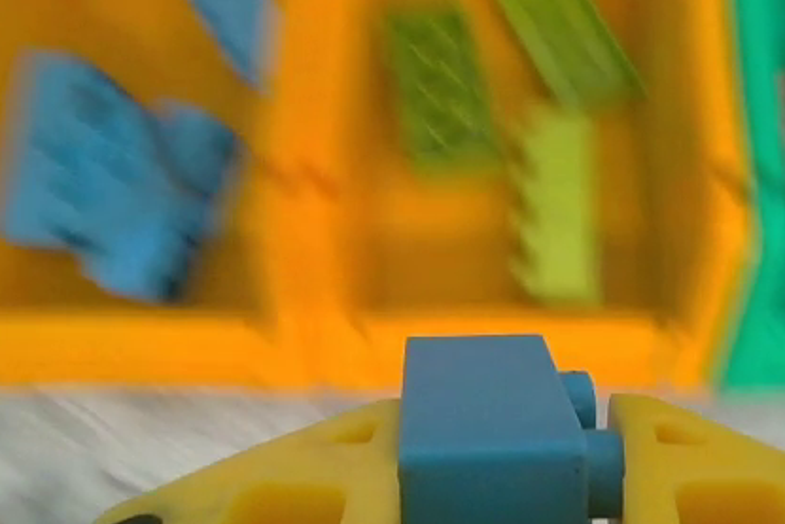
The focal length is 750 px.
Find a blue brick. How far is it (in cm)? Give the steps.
Pixel: (492, 437)
Edge pixels: (400, 476), (587, 476)
Size in pixels = 587 - 400 = 187 px
Real size ~ 1.7 cm
Distance = focal length * real size / size in pixels = 750 * 1.7 / 187 = 6.8 cm
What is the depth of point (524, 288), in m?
0.238
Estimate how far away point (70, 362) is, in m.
0.225
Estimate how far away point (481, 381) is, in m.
0.078
